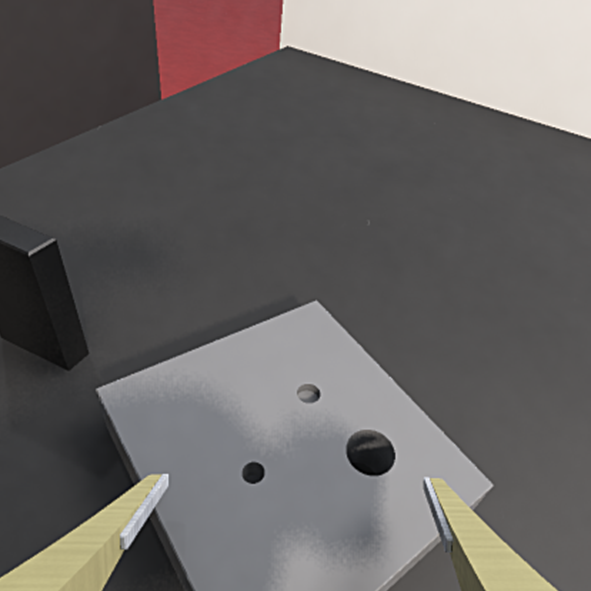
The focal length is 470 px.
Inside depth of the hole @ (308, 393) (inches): 0.2
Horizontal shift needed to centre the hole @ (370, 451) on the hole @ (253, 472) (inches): 1.8
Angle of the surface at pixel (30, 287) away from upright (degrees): 0
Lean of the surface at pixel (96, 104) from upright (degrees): 0
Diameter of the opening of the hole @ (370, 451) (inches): 0.8
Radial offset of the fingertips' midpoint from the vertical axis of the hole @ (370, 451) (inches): 1.4
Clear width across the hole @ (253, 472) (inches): 0.3
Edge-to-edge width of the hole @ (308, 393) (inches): 0.4
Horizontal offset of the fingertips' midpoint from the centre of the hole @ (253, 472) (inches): 0.7
